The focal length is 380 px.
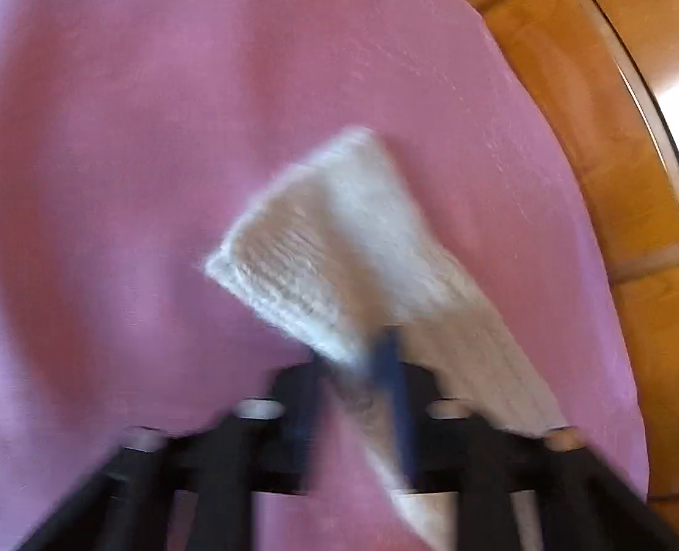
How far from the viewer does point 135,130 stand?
9.6 centimetres

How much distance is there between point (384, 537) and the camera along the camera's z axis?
0.383 ft

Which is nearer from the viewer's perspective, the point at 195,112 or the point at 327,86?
the point at 195,112

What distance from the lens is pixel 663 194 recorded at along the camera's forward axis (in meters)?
0.261

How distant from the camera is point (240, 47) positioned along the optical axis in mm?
125

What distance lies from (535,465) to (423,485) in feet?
0.082

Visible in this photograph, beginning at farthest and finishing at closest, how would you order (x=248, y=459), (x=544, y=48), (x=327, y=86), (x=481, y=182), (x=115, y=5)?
(x=544, y=48) → (x=481, y=182) → (x=327, y=86) → (x=115, y=5) → (x=248, y=459)

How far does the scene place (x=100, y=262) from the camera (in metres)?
0.086

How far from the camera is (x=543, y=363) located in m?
0.205

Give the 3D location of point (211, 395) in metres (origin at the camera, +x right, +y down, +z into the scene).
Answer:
(-0.036, 0.034, 0.097)

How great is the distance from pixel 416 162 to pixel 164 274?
0.412ft

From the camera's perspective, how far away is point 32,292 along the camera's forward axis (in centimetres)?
7.2

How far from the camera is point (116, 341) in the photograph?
83 millimetres

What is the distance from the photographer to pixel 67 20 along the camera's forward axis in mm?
83

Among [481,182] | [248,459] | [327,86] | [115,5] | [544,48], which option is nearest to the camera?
[248,459]

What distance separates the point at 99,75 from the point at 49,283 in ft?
0.223

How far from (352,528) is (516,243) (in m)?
0.180

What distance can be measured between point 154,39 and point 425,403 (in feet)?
0.481

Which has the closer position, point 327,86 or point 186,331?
point 186,331

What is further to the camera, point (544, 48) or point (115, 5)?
point (544, 48)

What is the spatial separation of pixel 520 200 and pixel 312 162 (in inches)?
6.40

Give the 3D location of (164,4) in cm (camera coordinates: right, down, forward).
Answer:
(-7.1, -10.5, 10.8)

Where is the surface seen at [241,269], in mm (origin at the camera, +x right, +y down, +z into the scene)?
(-28, -2, 107)
